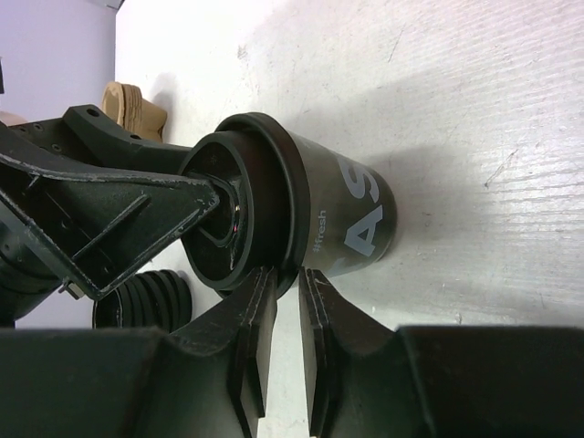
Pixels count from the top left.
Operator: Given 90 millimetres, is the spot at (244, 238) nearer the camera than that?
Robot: no
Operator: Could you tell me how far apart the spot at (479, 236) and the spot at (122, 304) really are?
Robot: approximately 335 millimetres
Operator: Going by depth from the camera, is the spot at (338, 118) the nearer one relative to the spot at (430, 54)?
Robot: no
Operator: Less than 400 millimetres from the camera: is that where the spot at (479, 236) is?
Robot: yes
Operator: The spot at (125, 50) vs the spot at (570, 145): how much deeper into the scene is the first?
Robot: approximately 537 millimetres
